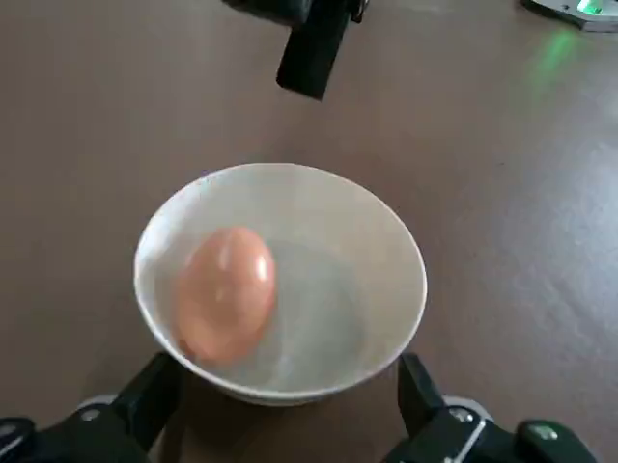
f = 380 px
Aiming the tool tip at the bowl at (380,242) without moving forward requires four centimetres right and four centimetres up.
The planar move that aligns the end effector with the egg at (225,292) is three centimetres left and three centimetres up.
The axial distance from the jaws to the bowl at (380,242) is three centimetres.
